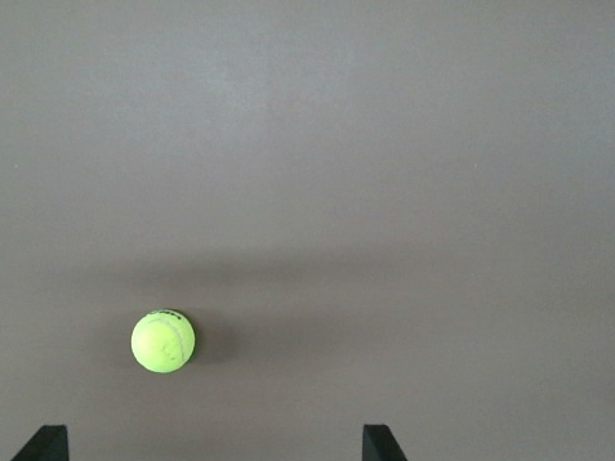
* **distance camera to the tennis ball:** 499 mm
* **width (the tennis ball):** 63 mm
